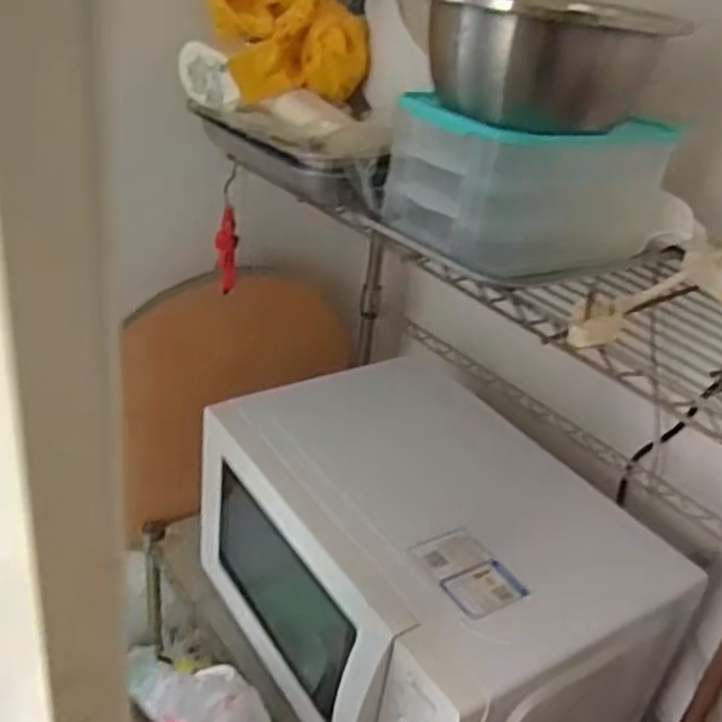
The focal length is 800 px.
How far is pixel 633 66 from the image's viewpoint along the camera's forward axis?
573 mm

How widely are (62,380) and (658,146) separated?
0.553 metres

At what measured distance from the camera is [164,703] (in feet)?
2.318

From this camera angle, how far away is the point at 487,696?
0.591m

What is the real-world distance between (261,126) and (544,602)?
469mm

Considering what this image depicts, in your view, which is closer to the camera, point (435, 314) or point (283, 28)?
point (283, 28)

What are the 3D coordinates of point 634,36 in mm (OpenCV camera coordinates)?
(184, -218, 549)

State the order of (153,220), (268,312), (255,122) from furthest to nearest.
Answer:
(268,312) > (153,220) > (255,122)

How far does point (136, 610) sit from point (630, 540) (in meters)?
0.700

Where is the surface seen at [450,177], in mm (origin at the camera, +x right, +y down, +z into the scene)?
(64, -131, 578)

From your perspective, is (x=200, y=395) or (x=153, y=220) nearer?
(x=153, y=220)

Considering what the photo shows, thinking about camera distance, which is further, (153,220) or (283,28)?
(153,220)

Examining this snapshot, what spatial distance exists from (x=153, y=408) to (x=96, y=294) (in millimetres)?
850

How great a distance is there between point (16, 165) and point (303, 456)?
647 millimetres

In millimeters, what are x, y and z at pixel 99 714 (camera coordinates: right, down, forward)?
(-109, 147, 328)

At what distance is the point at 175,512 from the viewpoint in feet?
3.697

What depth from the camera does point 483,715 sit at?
1.957 feet

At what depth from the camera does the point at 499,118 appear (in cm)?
58.4

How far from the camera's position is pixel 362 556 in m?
0.693

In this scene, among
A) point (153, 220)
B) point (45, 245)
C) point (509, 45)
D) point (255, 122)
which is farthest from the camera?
point (153, 220)

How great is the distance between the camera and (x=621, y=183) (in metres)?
0.651

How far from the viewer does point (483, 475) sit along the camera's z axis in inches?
32.87

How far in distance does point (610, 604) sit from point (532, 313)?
0.266m
